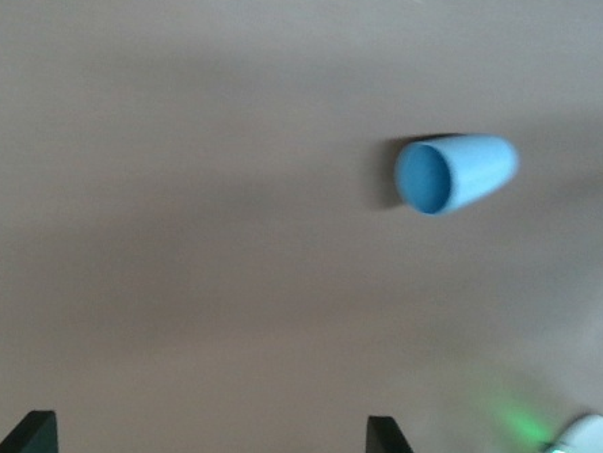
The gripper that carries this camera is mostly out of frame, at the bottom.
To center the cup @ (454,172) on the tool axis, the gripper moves 21.2 cm to the right and 10.2 cm up.
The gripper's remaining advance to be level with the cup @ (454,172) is 35.2 cm.
